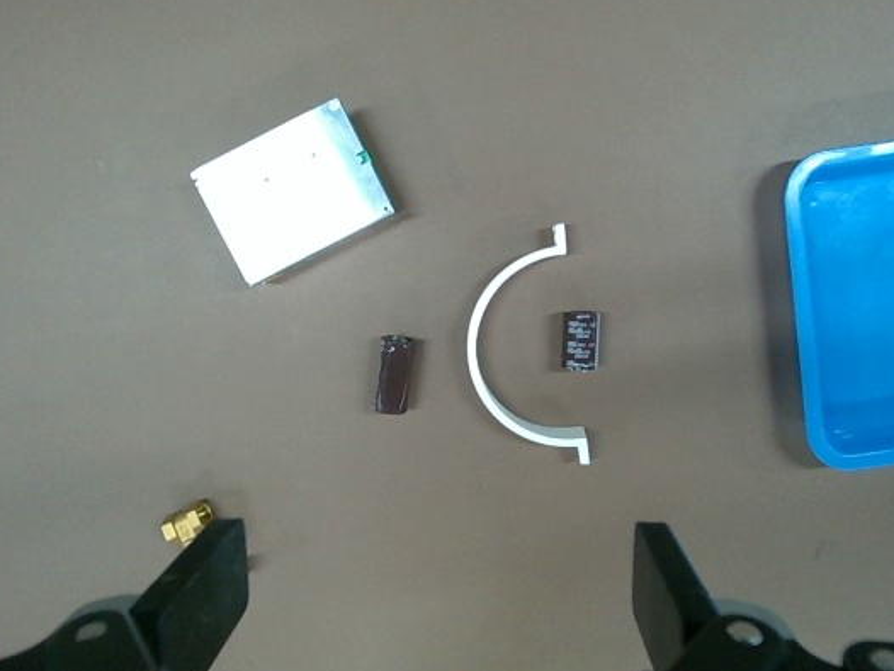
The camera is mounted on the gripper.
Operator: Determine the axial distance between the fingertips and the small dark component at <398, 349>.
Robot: Something like 37.3 centimetres.
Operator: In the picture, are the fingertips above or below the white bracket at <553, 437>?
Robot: In the picture, the fingertips are below the white bracket at <553, 437>.
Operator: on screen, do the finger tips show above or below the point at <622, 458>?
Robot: In the 2D image, the finger tips are below the point at <622, 458>.
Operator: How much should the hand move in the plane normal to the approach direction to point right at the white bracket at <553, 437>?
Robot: Move the gripper 6.9 centimetres to the right and 7.7 centimetres down.
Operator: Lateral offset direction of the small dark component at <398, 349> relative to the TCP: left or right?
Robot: My answer: left.
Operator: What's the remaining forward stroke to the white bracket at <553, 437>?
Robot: 37.7 centimetres in the pointing direction.
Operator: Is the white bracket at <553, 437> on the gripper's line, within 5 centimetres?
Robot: no
